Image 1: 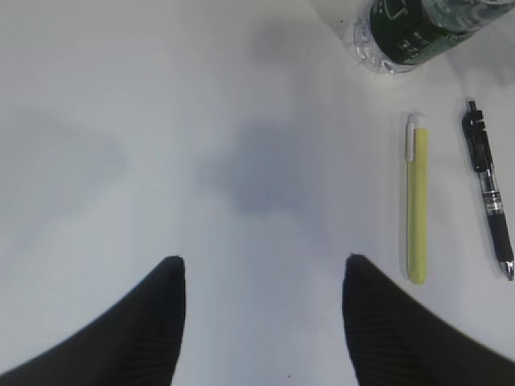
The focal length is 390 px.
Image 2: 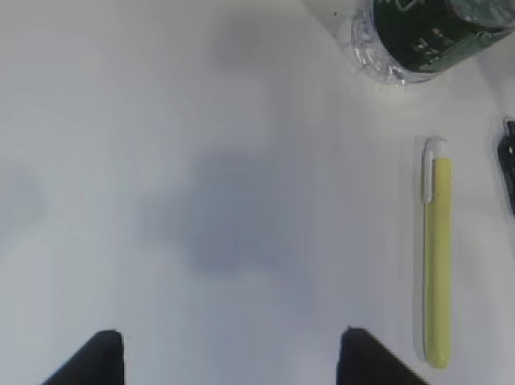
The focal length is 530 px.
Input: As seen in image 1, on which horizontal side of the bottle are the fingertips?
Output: Left.
